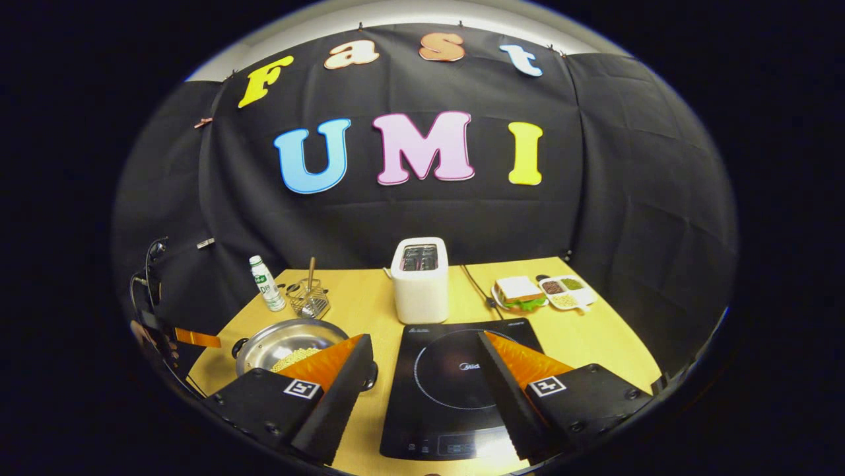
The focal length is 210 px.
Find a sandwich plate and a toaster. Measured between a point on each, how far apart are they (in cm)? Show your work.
Sandwich plate: pixel (515, 308), depth ≈ 48.4 cm
Toaster: pixel (420, 260), depth ≈ 51.5 cm
Difference in the image plane ≈ 27.7 cm
Depth difference = 51.5 - 48.4 = 3.1 cm
Distance = √(difference in the image plane² + depth difference²) = √(27.7² + 3.1²) = 27.9 cm
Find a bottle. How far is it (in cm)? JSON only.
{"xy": [265, 281], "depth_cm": 49.2}
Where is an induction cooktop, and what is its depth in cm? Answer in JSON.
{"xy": [441, 392], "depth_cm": 25.8}
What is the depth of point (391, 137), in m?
0.695
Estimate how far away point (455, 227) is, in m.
0.851
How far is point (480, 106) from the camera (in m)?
0.660
